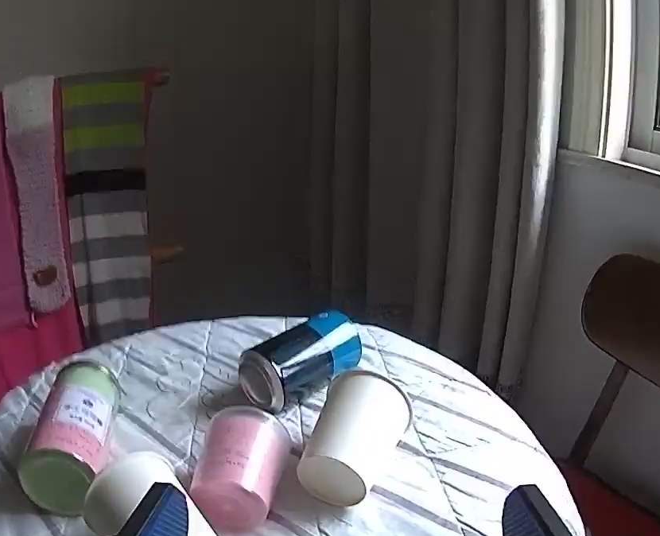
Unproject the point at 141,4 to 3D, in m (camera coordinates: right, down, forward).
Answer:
(-0.560, -0.827, 1.258)

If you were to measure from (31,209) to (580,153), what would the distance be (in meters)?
1.170

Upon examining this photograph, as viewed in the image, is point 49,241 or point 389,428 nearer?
point 389,428

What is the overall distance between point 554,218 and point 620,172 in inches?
6.71

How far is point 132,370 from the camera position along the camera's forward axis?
1.668 ft

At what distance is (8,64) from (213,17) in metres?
0.639

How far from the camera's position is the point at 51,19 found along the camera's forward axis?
1.126m

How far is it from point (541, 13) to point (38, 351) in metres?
1.289

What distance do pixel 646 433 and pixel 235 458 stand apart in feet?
2.456

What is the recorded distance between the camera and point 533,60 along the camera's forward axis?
0.737m

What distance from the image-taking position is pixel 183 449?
38.3 centimetres

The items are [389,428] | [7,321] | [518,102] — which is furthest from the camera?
[7,321]

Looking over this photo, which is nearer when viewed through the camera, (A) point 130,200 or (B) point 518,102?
(B) point 518,102

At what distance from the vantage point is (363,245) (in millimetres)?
1318

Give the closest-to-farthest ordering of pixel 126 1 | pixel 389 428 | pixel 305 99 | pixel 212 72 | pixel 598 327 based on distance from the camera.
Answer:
pixel 389 428
pixel 598 327
pixel 126 1
pixel 212 72
pixel 305 99

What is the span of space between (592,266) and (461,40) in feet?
1.618

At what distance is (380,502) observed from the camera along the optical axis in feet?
1.062

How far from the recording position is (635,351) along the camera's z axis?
65.9cm

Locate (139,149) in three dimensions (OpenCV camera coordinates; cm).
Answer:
(-46.1, -30.5, 112.2)

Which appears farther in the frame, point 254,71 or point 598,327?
point 254,71

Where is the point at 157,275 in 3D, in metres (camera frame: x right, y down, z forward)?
(-0.537, 0.010, 1.475)

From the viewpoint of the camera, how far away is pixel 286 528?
0.301 meters

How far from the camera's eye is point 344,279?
136.9 cm
